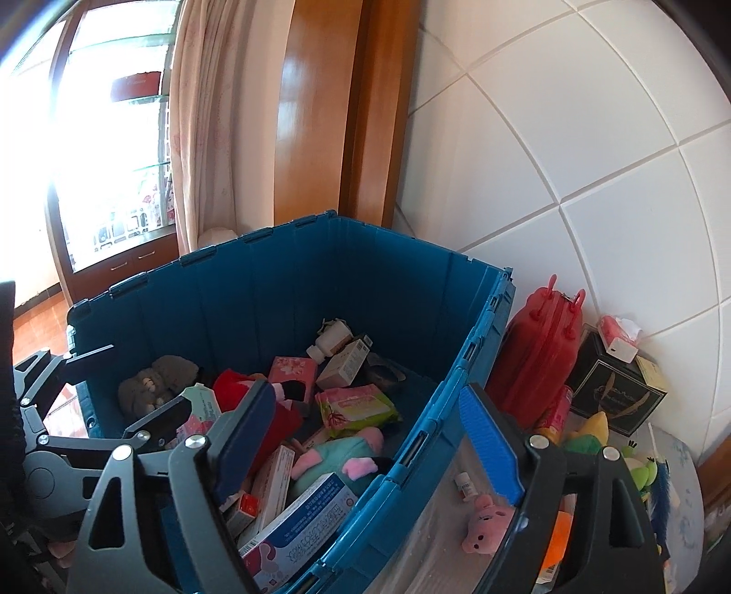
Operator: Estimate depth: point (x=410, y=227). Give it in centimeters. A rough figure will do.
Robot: 80 cm
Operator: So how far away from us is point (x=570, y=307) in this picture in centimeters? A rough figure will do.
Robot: 50 cm
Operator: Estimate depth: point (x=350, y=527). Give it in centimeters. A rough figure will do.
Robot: 11 cm
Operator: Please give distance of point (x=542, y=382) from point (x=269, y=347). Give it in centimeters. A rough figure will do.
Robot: 52 cm
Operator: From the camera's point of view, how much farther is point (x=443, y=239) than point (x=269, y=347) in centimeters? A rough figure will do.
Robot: 21 cm
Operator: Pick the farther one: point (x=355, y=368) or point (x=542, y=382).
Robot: Point (x=355, y=368)
